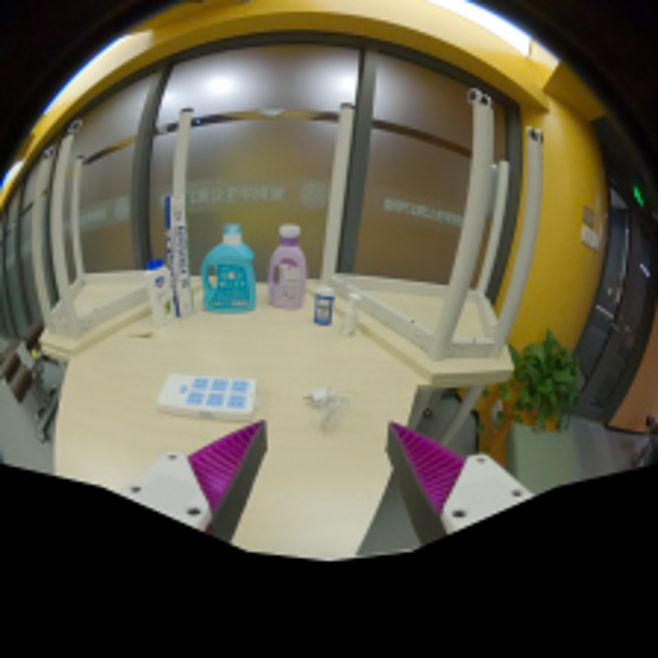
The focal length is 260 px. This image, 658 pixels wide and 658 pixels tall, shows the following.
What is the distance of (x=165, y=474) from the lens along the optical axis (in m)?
0.075

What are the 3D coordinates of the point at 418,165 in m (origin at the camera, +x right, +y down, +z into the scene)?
(0.395, -0.718, 0.921)

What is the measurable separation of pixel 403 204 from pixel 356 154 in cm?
31.6

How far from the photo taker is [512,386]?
104.7 centimetres

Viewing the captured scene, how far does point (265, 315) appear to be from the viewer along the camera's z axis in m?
0.801

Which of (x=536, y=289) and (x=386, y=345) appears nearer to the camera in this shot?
(x=386, y=345)

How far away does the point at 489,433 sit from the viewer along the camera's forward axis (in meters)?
1.152

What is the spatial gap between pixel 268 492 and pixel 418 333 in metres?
0.540

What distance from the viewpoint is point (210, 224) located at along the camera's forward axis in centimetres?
98.2

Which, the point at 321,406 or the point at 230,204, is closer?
the point at 321,406

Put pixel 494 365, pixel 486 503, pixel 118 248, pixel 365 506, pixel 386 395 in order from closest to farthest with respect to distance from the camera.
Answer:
pixel 486 503 → pixel 365 506 → pixel 386 395 → pixel 494 365 → pixel 118 248

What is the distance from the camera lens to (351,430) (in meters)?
0.457

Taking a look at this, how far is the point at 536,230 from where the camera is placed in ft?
1.565

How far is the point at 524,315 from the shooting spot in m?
1.105

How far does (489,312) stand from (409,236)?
0.499m

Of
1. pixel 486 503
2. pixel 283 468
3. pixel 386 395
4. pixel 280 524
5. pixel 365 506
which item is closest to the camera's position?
pixel 486 503

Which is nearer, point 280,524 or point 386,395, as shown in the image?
point 280,524

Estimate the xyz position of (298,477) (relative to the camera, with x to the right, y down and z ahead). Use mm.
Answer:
(-50, 238, 359)

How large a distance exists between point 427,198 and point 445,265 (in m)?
0.362

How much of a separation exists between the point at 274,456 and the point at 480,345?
2.017 ft

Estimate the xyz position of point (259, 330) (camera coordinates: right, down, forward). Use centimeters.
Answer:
(-19.9, 0.7, 72.2)

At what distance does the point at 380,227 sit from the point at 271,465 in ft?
3.349

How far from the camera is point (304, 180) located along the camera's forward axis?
0.939 m
